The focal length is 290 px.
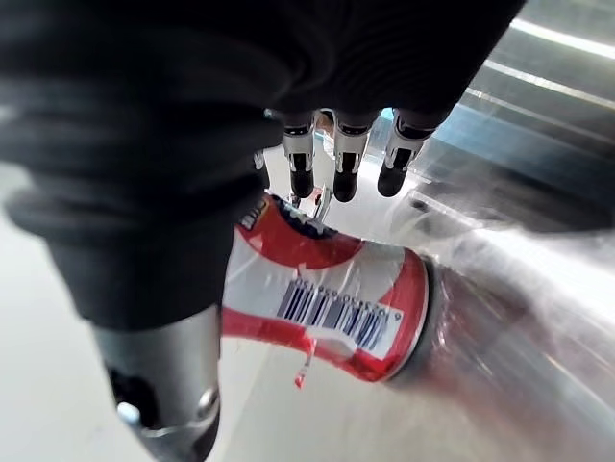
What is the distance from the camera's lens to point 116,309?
6.1cm

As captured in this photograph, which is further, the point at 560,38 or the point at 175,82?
the point at 560,38

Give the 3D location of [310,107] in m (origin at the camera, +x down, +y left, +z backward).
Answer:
(-0.042, -0.003, -0.090)

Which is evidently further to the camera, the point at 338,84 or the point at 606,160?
the point at 606,160

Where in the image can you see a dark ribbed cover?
(144, 124)

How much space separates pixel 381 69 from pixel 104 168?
0.066 meters

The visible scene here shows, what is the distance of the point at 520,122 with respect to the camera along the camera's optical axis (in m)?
0.222

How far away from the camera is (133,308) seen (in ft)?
0.202

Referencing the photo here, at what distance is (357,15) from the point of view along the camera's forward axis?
57 millimetres

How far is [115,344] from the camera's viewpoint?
0.066 metres

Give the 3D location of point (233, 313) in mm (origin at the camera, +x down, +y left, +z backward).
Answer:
(33, 31, -134)

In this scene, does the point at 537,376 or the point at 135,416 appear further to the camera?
the point at 537,376

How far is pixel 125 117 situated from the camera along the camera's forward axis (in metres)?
0.045

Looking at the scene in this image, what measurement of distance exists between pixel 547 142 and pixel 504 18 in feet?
0.679

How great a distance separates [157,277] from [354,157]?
0.127 metres

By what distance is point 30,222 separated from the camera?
0.172 feet

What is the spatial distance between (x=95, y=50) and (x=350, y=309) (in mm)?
132

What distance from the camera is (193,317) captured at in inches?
2.72
